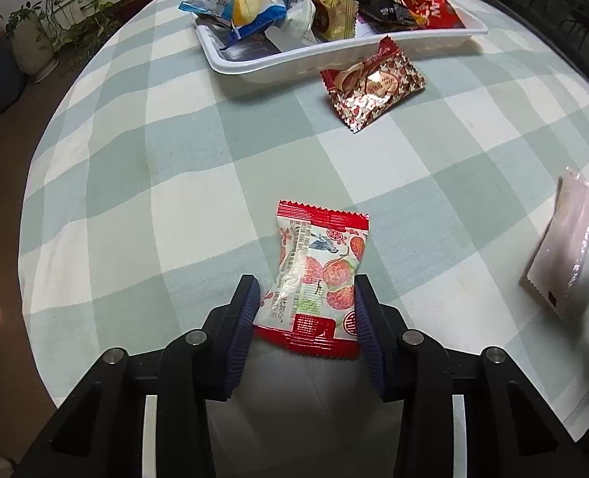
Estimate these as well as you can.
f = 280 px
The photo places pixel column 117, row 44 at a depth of 10.4 in.
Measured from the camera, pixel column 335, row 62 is 7.5 in away.
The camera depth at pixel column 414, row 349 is 2.8 in.
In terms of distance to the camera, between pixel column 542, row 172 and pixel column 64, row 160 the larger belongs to pixel column 64, row 160.
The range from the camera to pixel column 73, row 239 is 6.4 in.
